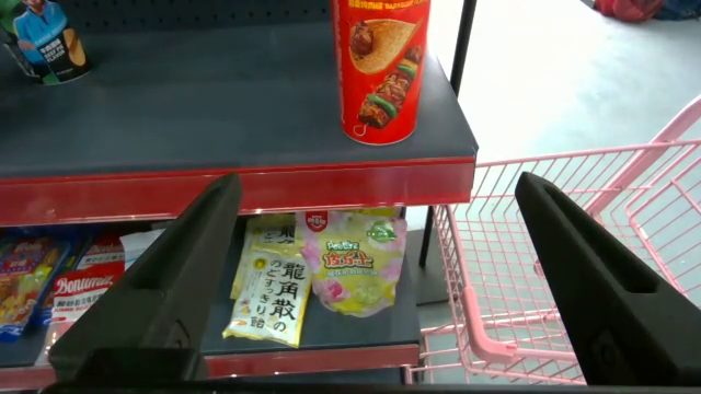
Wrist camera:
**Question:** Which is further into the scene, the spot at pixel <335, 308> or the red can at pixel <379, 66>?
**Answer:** The spot at pixel <335, 308> is more distant.

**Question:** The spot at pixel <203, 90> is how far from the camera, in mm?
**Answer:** Approximately 366 millimetres.

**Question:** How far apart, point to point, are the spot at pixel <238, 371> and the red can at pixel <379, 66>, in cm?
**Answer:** Close to 58.4 centimetres.

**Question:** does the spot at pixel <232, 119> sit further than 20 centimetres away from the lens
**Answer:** yes

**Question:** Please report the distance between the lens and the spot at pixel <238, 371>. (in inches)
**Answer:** Approximately 24.4 inches.

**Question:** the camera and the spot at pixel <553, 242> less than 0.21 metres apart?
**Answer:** yes

